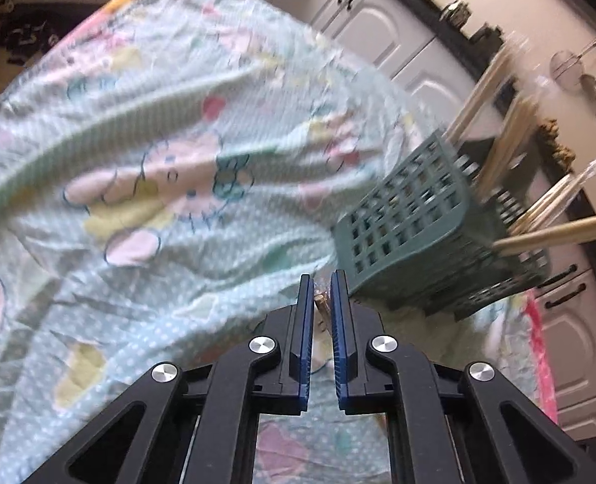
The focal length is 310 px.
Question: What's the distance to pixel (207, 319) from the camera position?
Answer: 15.0 cm

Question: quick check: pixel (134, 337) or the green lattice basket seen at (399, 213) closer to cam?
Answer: Pixel (134, 337)

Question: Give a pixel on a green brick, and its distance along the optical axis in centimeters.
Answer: No green brick in this image

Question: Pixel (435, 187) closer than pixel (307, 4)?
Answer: Yes

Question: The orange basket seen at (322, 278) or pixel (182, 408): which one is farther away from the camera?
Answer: Not in this picture

